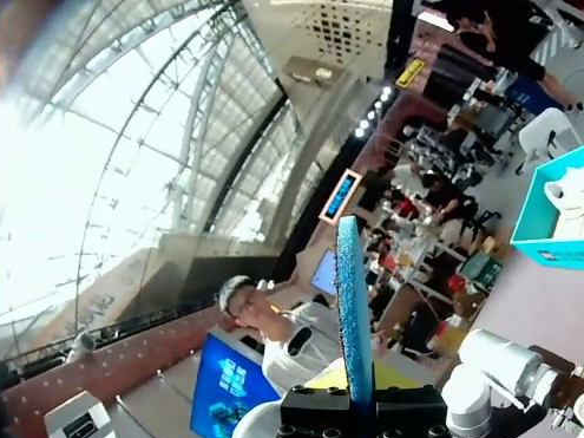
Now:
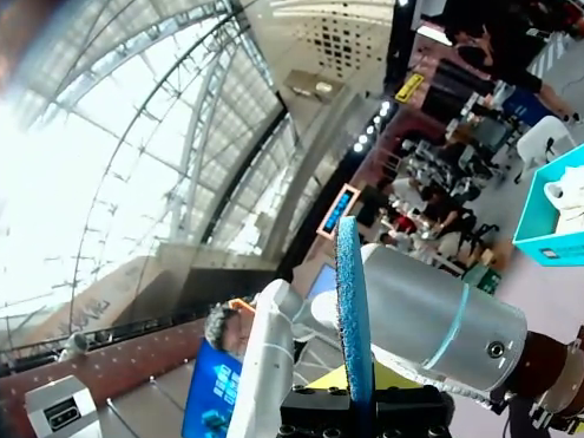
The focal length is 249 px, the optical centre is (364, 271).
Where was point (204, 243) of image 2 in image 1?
[207, 232]
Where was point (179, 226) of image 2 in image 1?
[181, 215]
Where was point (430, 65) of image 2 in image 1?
[431, 51]
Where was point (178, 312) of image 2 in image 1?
[183, 302]
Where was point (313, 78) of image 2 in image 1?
[312, 64]
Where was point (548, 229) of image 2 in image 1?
[547, 228]
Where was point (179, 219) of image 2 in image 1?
[181, 208]
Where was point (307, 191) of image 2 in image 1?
[309, 177]
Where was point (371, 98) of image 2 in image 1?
[371, 83]
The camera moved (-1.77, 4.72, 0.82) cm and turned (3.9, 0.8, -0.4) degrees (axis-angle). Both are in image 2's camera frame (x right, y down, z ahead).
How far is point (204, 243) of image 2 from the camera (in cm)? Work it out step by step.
In image 1: (207, 232)
Lens distortion: too large to triangulate
Estimated depth: about 468.7 cm
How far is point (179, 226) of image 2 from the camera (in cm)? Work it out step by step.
In image 1: (181, 215)
Lens distortion: too large to triangulate
Estimated depth: about 387.5 cm
